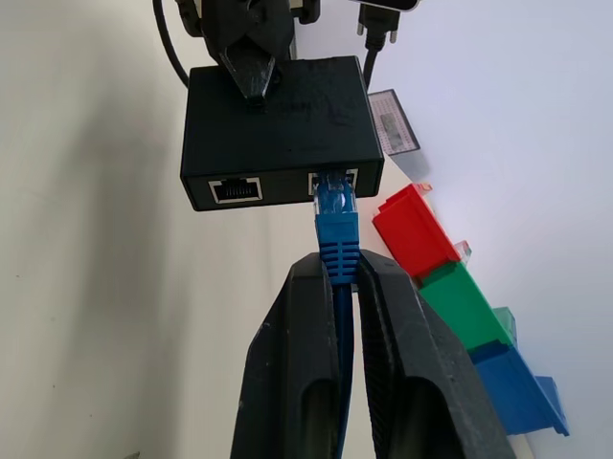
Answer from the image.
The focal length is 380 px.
### Who's farther from the camera here, the point at (187, 24) or the point at (306, 299)?
The point at (187, 24)

### Guess how far the point at (250, 393) is from the lens. In centimetres, please.
6.1 centimeters

### distance from camera to the point at (162, 233) (centimetres)?
23.5 centimeters

### distance camera the point at (107, 320)
In centimetres, please.
17.8 centimeters

### Please verify whether the lens is less than 40 centimeters from the point at (132, 367). (yes/no)
Yes

### the depth at the point at (95, 280) (centimetres)?
18.4 centimeters

### How much is the distance from the point at (250, 393) to the point at (132, 367) (centimetres)?
14.0 centimeters

